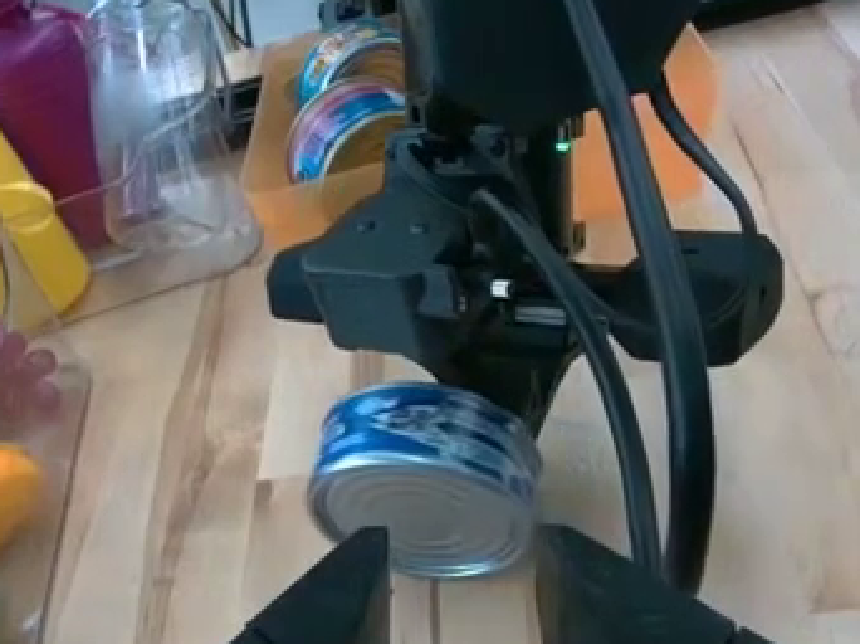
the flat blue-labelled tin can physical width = 77mm
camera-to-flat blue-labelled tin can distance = 268mm
